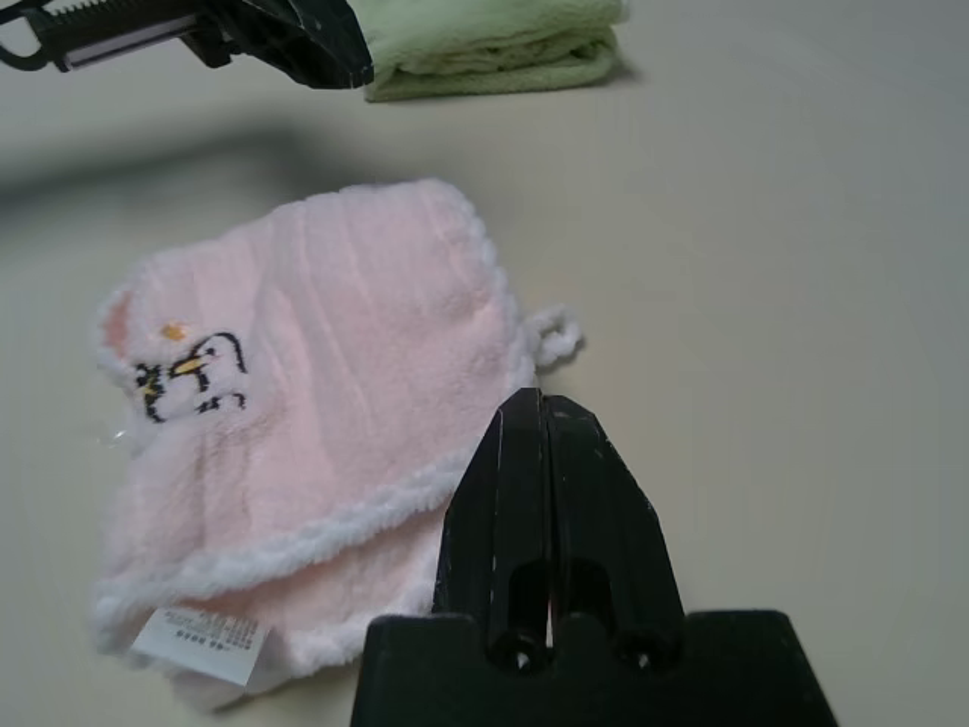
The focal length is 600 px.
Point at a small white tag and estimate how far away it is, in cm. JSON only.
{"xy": [214, 644], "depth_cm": 13.7}
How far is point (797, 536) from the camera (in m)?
0.201
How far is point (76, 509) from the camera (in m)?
0.195
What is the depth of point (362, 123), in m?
0.350
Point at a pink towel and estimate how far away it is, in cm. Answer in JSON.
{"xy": [314, 362], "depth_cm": 17.7}
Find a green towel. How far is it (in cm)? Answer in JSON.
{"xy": [432, 46], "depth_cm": 35.0}
